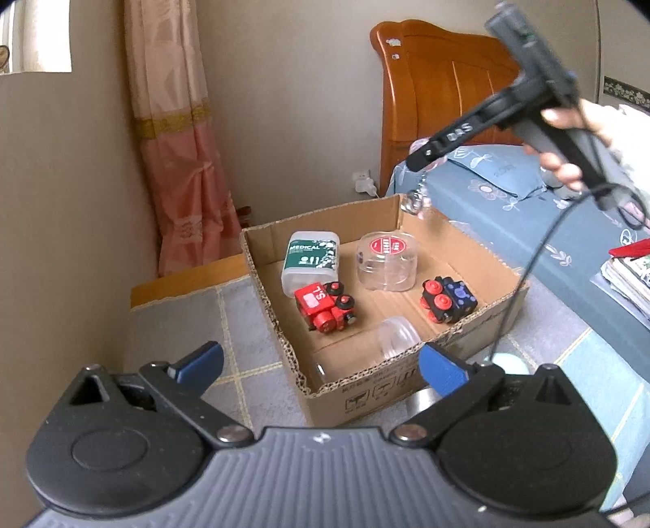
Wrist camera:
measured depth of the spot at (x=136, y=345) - 11.9 inches.
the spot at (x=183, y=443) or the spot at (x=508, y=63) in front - The spot at (x=183, y=443).
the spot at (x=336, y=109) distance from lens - 44.1 inches.
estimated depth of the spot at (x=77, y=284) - 12.0 inches.
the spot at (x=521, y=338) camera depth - 11.8 inches.
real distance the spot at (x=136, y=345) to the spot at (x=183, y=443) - 12.6 inches.
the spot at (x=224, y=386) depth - 10.7 inches.
